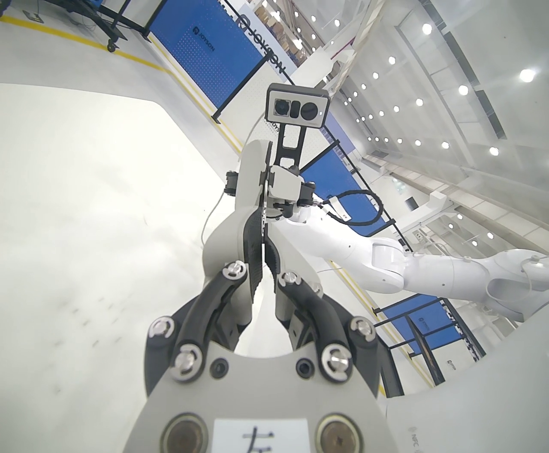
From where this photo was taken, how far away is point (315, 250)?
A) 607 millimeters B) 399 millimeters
B)
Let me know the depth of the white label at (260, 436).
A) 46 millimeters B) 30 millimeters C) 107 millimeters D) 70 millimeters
A)
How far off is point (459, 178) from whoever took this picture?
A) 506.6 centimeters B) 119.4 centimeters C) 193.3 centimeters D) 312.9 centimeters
A)
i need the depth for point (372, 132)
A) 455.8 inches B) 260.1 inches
B)
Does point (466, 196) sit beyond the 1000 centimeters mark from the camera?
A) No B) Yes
A)
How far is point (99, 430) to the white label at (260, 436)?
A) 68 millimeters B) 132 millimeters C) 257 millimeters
C)
